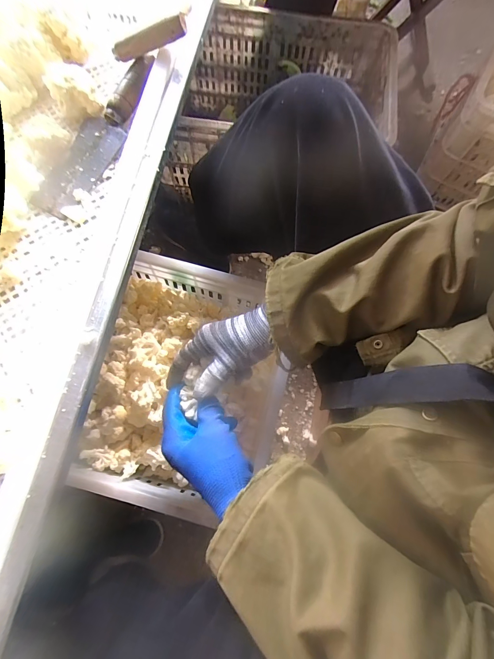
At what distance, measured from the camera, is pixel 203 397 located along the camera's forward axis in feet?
1.171

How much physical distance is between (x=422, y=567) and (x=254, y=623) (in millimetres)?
142

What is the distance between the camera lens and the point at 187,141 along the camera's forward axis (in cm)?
65.9

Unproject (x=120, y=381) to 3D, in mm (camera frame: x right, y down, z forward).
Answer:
(-194, 79, 476)

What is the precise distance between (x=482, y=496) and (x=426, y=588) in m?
0.091

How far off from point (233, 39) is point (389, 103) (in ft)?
1.399

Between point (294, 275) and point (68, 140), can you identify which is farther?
point (68, 140)

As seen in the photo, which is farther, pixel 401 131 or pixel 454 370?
pixel 401 131

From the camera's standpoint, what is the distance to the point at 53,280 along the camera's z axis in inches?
13.75

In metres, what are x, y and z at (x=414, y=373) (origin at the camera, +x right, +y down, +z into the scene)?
(0.143, 0.037, 0.266)

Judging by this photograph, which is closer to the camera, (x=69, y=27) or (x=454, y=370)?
(x=454, y=370)

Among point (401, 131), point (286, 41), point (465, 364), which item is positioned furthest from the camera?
point (401, 131)

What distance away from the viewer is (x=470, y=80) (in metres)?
0.768

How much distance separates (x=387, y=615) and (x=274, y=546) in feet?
0.298

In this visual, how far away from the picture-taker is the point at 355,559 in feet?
0.807

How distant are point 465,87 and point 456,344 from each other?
874mm

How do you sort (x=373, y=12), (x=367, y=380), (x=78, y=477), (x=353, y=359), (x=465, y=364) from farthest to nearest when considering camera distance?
1. (x=373, y=12)
2. (x=78, y=477)
3. (x=353, y=359)
4. (x=367, y=380)
5. (x=465, y=364)

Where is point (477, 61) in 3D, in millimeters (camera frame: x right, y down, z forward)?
(854, -992, 1157)

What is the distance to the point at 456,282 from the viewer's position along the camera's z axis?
284mm

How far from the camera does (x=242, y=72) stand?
2.725ft

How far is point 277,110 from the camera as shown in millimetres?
338

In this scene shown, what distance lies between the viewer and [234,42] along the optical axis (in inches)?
30.01

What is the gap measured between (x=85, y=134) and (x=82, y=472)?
446 mm
